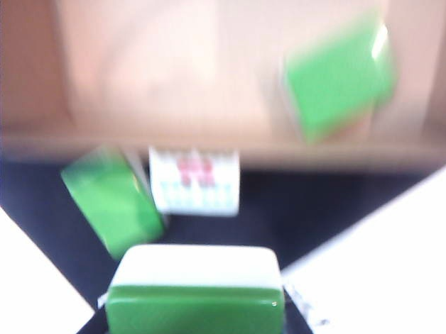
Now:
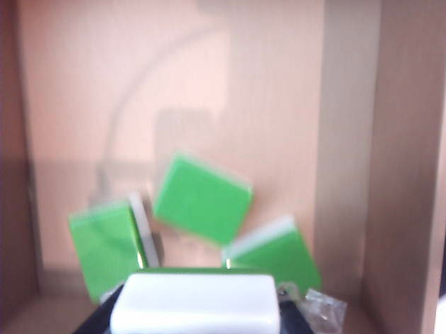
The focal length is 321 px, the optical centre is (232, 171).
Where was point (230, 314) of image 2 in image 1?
moved
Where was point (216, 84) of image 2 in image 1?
out of view
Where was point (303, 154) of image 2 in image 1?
out of view
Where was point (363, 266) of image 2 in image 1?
[428, 100]
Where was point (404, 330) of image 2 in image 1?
out of view
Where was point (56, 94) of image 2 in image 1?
out of view
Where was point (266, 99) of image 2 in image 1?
out of view
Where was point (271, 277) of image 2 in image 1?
on the gripper
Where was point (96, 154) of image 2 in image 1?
out of view
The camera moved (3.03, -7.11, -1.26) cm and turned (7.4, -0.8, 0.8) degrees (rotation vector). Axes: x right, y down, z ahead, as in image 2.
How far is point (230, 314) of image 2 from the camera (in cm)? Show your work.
Same point in image 1: it moved, so can't triangulate
Estimated depth ≈ 8.3 cm
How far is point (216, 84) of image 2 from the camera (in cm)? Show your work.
Same point in image 1: out of view, so can't triangulate
Estimated depth ≈ 17.2 cm
